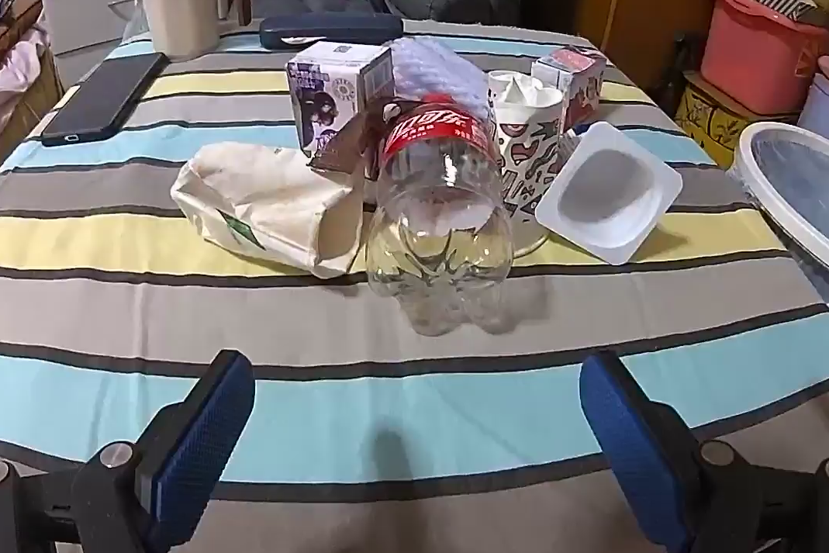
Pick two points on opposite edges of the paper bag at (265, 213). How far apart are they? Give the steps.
True size ≈ 5.6 cm
Edges: (253, 258), (285, 148)
Size in pixels = sqrt((285 - 253)^2 + (258 - 148)^2) = 115 px
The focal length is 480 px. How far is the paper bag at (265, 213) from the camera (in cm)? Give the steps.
Depth = focal length * true size / size in pixels = 480 * 5.6 / 115 = 23.4 cm
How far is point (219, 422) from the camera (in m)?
0.09
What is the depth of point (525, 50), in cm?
49.3
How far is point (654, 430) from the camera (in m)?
0.08
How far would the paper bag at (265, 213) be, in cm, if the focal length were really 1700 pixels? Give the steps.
Depth = focal length * true size / size in pixels = 1700 * 5.6 / 115 = 82.8 cm
